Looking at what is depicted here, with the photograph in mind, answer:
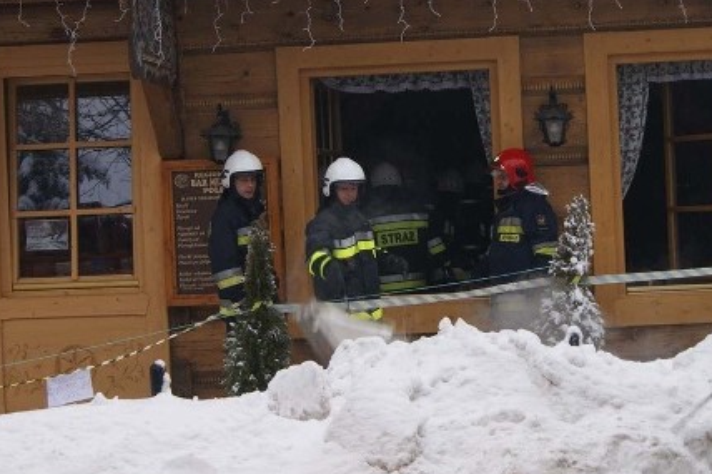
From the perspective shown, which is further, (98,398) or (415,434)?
(98,398)

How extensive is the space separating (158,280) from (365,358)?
4.04m

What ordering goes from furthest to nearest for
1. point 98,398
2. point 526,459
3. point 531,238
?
point 531,238 > point 98,398 > point 526,459

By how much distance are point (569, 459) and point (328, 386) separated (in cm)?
178

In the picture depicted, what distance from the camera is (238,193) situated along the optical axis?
11287 mm

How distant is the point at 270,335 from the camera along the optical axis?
1033 centimetres

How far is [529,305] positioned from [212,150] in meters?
2.53

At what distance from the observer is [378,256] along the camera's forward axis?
11.9 metres

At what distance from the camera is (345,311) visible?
11.0 metres

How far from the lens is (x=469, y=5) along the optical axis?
11.6 m

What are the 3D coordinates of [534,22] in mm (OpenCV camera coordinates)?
(1293, -1554, 11566)

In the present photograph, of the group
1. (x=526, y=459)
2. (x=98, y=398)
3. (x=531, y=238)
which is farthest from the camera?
(x=531, y=238)

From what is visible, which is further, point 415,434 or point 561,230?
point 561,230

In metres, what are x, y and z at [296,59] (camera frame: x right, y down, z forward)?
(-0.43, -1.29, 11.70)

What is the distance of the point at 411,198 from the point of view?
12.3m

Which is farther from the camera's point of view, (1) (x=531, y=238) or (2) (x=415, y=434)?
(1) (x=531, y=238)

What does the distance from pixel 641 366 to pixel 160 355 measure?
16.2 ft

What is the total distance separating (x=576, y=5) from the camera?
11523mm

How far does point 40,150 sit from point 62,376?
6.10ft

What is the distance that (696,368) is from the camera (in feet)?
24.9

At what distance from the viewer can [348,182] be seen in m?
11.0

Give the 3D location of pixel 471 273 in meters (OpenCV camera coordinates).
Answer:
(0.92, 0.29, 12.83)

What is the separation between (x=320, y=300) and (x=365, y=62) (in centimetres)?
184
